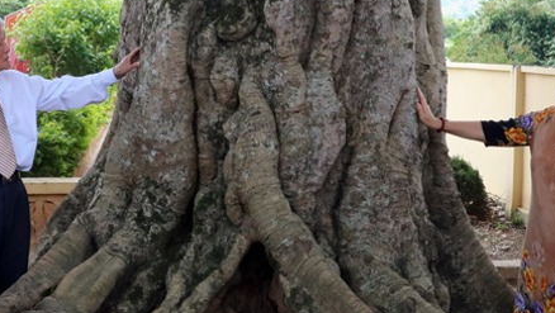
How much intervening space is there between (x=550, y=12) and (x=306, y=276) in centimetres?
1808

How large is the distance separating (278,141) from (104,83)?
2.84ft

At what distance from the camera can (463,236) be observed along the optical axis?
15.8 feet

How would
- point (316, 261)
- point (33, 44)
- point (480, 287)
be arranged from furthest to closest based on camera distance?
point (33, 44) > point (480, 287) > point (316, 261)

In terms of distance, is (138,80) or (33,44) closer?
(138,80)

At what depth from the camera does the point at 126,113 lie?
15.3 ft

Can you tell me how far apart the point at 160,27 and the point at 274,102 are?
2.14 ft

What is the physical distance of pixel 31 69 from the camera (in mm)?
12718

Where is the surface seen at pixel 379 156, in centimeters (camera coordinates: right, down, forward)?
(47, 0, 437)

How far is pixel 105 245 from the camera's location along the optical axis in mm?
4314

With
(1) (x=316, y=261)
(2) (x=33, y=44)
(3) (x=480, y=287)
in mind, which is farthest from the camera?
(2) (x=33, y=44)

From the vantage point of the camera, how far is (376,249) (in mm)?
4250

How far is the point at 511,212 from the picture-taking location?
1032 centimetres

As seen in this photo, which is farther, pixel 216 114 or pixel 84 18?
pixel 84 18

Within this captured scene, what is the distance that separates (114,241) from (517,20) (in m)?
18.4

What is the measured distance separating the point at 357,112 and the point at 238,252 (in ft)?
2.88

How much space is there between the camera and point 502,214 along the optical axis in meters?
10.4

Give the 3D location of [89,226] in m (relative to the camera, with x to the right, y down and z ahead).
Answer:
(-0.89, 0.33, 4.42)

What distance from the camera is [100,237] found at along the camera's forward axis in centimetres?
441

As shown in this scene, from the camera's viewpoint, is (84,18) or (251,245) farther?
(84,18)

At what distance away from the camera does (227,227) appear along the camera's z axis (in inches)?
167

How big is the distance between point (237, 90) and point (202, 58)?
9.0 inches

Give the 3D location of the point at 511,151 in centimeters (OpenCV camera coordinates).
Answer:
(258, -6, 1045)
